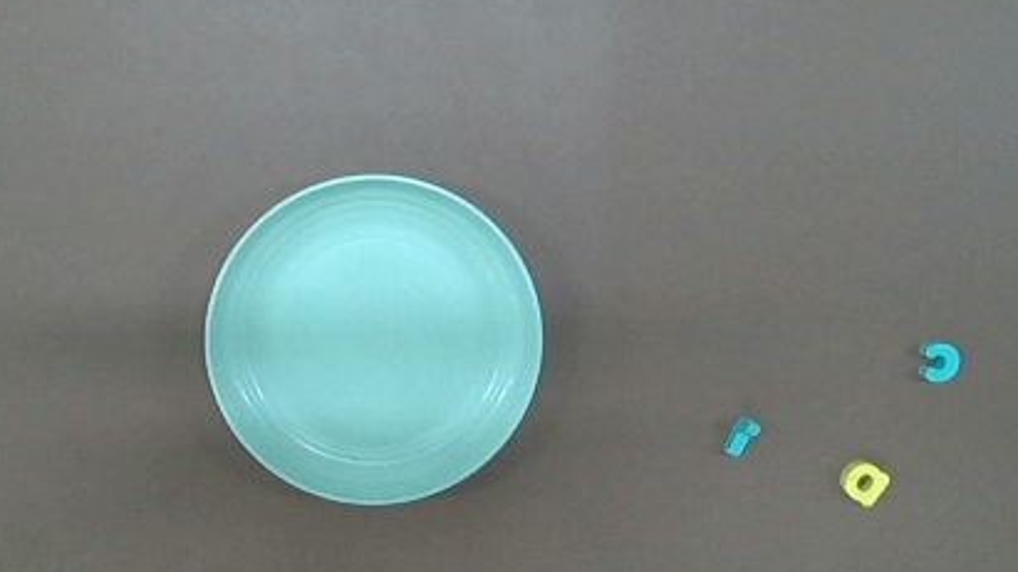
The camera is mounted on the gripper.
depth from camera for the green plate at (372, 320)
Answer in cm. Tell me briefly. The range from the camera to the green plate at (372, 320) is 58.6 centimetres.
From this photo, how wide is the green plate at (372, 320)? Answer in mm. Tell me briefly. The real width of the green plate at (372, 320) is roughly 197 millimetres.
